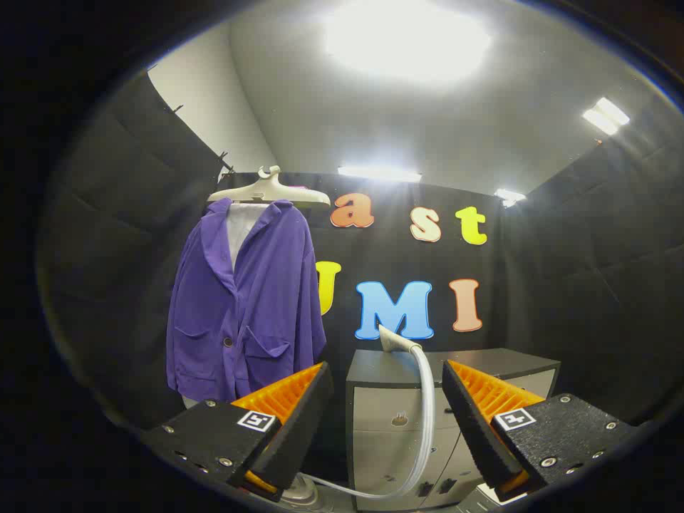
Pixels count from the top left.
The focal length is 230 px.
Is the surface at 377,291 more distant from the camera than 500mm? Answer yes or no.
yes
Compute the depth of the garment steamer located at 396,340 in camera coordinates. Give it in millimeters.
approx. 642mm
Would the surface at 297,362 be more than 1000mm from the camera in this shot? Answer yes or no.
no
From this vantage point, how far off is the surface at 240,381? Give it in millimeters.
approx. 390mm
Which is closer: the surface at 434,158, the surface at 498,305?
the surface at 498,305
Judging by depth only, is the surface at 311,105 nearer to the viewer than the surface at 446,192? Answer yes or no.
no
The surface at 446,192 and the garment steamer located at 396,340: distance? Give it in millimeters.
approx. 1038mm
